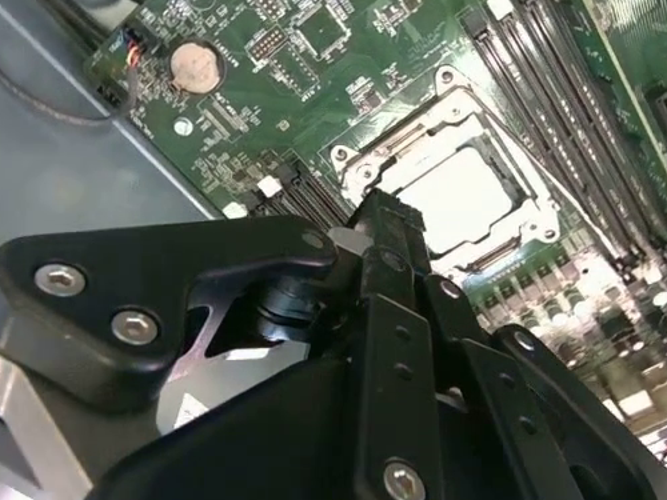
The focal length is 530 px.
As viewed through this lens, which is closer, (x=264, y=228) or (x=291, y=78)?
(x=264, y=228)

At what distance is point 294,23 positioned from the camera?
213 millimetres

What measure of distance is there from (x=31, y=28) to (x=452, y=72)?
0.172 m

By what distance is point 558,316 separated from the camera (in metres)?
0.276

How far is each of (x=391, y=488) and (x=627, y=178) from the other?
0.228 meters

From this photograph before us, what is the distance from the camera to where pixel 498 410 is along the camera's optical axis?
8.5 centimetres

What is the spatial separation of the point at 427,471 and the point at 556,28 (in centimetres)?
19.7

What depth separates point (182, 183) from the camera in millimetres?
245

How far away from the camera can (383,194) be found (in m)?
0.167

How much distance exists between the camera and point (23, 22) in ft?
0.697

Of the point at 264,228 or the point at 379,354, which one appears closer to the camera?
the point at 379,354

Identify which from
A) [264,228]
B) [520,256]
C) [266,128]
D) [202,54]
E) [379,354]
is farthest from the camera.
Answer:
[520,256]

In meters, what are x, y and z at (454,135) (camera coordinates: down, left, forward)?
(-0.050, -0.052, 0.228)

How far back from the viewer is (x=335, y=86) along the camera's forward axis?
0.225m

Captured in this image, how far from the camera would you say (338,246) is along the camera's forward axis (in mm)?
128

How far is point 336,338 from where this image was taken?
107 mm

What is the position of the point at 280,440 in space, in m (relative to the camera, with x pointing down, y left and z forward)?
(0.026, 0.007, 0.071)

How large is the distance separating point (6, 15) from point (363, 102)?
14.4 centimetres

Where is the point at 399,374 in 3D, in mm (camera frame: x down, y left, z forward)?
(20, -11, 85)

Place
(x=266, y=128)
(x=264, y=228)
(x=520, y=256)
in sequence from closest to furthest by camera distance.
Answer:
(x=264, y=228) → (x=266, y=128) → (x=520, y=256)

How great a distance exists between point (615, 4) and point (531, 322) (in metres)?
0.158

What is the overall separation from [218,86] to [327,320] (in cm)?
14.6

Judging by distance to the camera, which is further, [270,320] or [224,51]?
[224,51]
